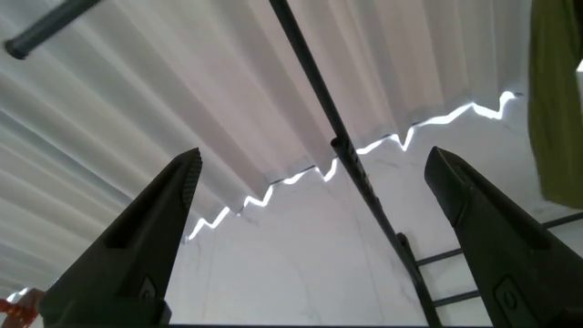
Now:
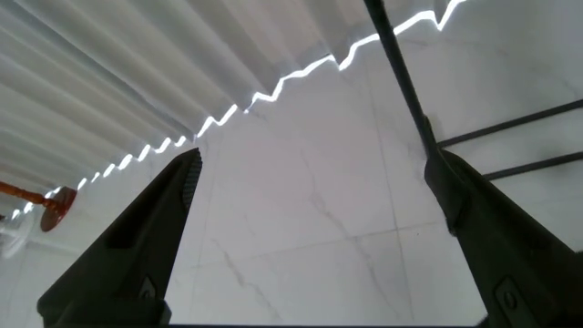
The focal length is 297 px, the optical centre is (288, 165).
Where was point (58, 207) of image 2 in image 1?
[24, 314]
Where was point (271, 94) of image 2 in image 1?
[261, 199]
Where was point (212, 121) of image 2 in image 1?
[204, 223]
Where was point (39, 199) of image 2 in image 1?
[4, 305]
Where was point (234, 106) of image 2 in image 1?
[226, 208]
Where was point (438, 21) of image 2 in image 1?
[402, 143]
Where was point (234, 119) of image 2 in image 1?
[226, 222]
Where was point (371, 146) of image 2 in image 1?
[358, 259]
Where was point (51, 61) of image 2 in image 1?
[56, 176]
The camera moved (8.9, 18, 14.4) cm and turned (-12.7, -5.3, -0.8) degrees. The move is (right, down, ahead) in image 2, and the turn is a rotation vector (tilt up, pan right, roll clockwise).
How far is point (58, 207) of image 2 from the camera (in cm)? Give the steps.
In image 1: (24, 314)
Lens distortion: small
Without the rotation = (24, 314) rotated by (12.7, 5.3, 0.8) degrees = (85, 229)
Parallax in x = 85 - 58 = 27 px
Pixels from centre = 85 - 288 = -203 px
Depth = (focal length * move right - pixels from centre * move ahead) / parallax = (297 * 8.9 - (-203) * 14.4) / 27 = (2643.3 - (-2923.2)) / 27 = 5566.5 / 27 = 206.2 cm
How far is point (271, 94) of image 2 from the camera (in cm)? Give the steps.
In image 1: (261, 199)
Lens distortion: small
Without the rotation = (261, 199) rotated by (12.7, 5.3, 0.8) degrees = (289, 133)
Parallax in y = 133 - 94 = 39 px
Pixels from centre = 133 - 165 = -32 px
Depth = (focal length * move down - pixels from centre * move ahead) / parallax = (297 * 18 - (-32) * 14.4) / 39 = (5346 - (-460.8)) / 39 = 5806.8 / 39 = 148.9 cm
